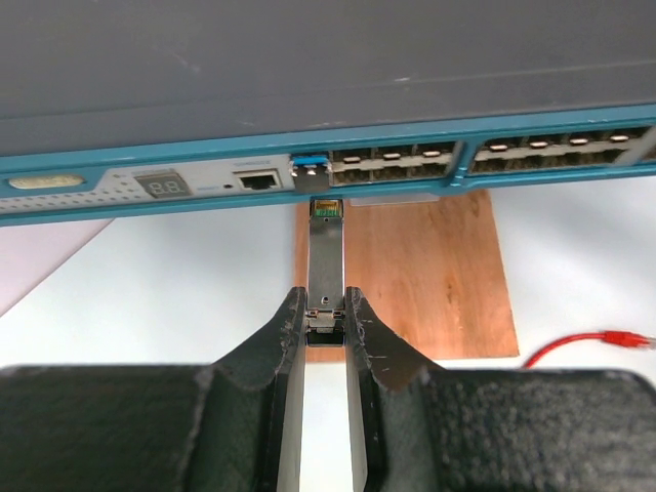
the spot at (551,43) ↔ the spot at (18,292) distance (inches): 21.5
the spot at (506,210) depth from viewpoint (inches): 17.7
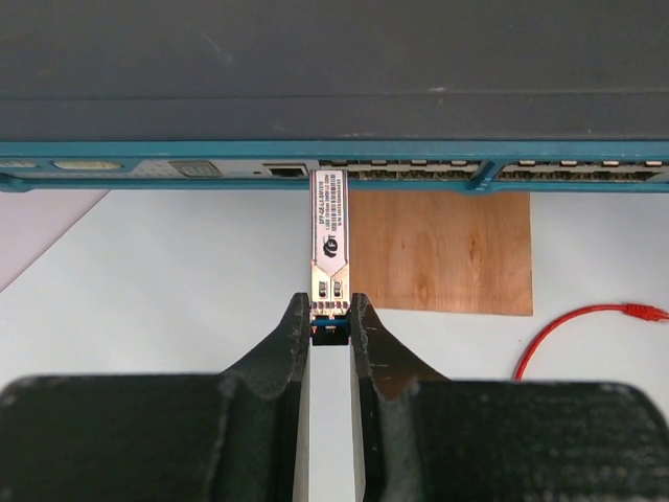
the spot at (339,107) ↔ the spot at (255,20) distance (inches): 1.8
the spot at (275,268) depth from viewpoint (inches): 17.7
